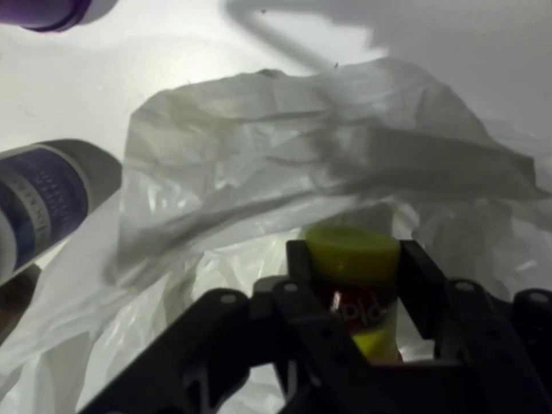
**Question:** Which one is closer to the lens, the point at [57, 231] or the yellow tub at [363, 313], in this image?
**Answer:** In the comparison between the point at [57, 231] and the yellow tub at [363, 313], the closer to the camera is the yellow tub at [363, 313].

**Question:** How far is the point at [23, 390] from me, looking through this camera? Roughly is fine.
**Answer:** The estimated depth of the point at [23, 390] from the camera is 0.18 meters.

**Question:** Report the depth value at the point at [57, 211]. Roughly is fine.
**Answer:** The camera's distance to the point at [57, 211] comes out to 0.17 meters.

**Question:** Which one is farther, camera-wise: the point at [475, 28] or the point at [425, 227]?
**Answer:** In this photo, of the point at [475, 28] and the point at [425, 227], the more distant one is the point at [425, 227].

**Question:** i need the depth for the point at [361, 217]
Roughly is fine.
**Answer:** The distance from the camera to the point at [361, 217] is 0.18 meters.

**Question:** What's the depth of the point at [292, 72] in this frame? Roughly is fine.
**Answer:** Seen from the camera, the point at [292, 72] lies at a depth of 0.17 meters.

